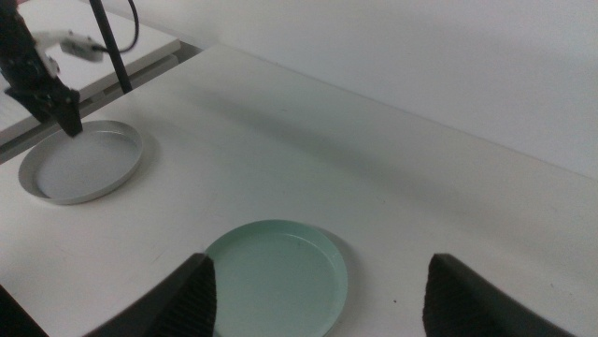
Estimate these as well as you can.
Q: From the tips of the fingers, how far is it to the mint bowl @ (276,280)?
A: 39 cm.
